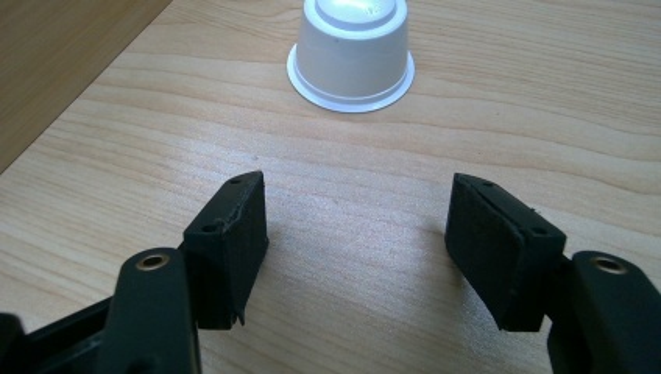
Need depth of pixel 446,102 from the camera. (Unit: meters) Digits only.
0.136
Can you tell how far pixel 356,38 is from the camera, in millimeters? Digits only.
113
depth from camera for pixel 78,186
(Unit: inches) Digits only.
4.6
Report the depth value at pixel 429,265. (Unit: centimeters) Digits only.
10.3
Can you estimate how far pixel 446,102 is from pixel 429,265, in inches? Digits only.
2.7
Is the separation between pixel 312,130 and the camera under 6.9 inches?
yes
